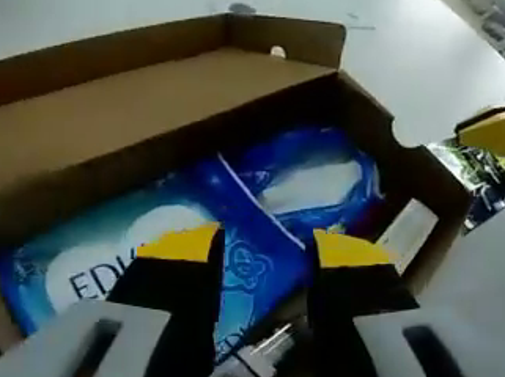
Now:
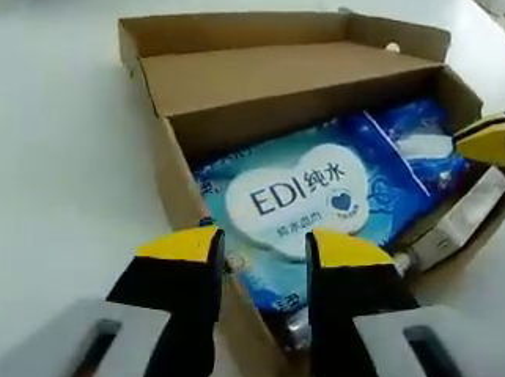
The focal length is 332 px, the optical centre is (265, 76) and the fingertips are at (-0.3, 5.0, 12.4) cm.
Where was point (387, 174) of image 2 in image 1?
[248, 238]
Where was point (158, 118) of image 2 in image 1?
out of view
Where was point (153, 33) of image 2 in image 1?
out of view
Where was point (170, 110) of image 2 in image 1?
out of view
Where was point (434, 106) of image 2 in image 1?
[329, 126]
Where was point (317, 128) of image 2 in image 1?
[159, 183]
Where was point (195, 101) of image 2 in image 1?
out of view
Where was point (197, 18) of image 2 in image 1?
[44, 53]
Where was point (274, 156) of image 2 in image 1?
[101, 227]
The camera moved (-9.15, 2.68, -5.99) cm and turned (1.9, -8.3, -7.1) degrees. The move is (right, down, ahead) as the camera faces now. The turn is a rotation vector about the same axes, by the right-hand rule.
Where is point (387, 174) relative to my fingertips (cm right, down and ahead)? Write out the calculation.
In image 1: (248, 238)
Lens distortion: too large to triangulate
Depth ≈ 24.2 cm
Right of the camera ≈ 9.7 cm
Down from the camera ≈ 7.8 cm
Offset = (right, down, depth) − fingertips = (9.7, 7.8, 24.2) − (-0.3, 5.0, 12.4) = (10.0, 2.8, 11.8) cm
Between the fingers? no
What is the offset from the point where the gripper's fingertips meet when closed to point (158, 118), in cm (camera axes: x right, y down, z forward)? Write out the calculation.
In image 1: out of view, so can't triangulate
Depth ≈ 17.4 cm
Right of the camera ≈ -5.9 cm
Down from the camera ≈ 2.3 cm
Offset = (right, down, depth) − fingertips = (-5.9, 2.3, 17.4) − (-0.3, 5.0, 12.4) = (-5.6, -2.7, 5.0) cm
Between the fingers? no
